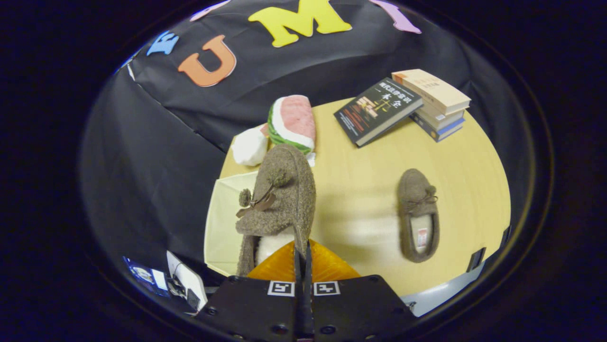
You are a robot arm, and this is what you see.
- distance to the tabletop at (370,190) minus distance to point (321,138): -6.3 in
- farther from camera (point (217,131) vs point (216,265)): point (217,131)
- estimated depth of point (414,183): 10.2 in
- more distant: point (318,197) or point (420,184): point (318,197)
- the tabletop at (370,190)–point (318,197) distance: 5.5 in
